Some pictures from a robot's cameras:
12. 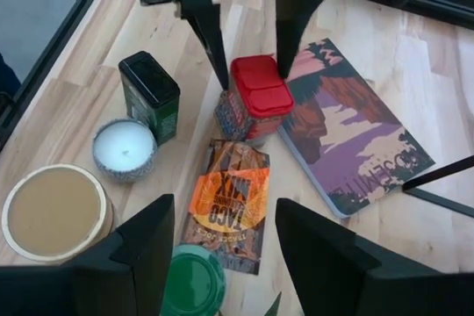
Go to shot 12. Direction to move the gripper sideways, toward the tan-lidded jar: left.
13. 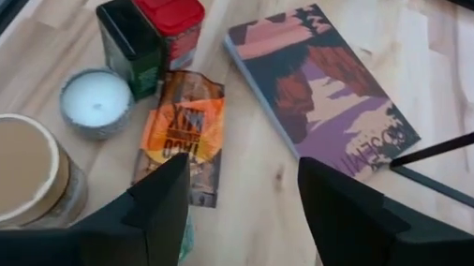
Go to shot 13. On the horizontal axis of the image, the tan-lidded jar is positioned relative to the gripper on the left.
